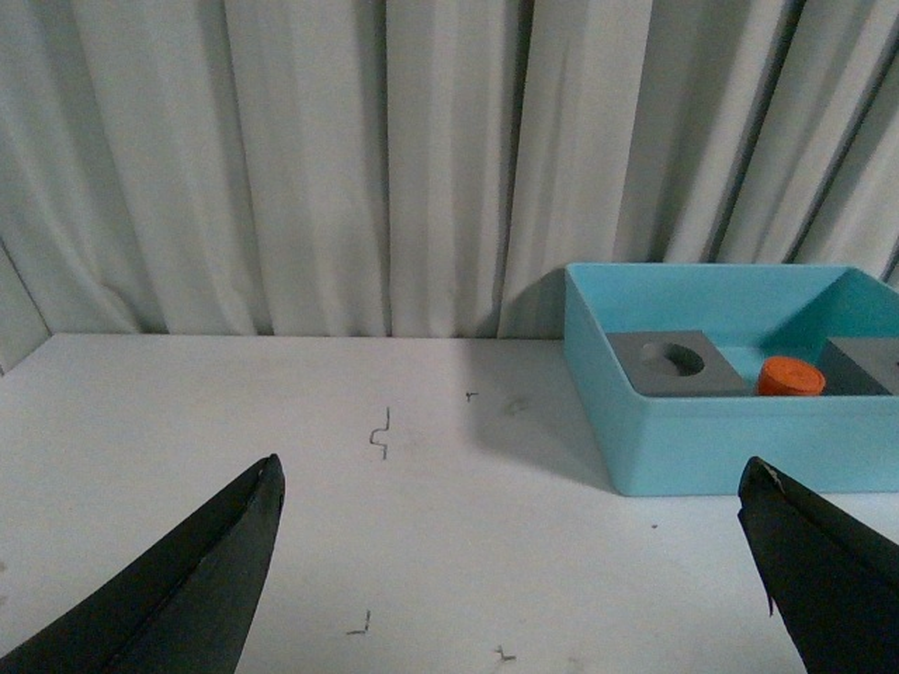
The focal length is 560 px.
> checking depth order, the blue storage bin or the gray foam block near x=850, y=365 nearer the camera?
The gray foam block is closer.
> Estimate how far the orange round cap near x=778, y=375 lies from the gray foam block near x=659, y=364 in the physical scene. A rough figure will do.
roughly 9 cm
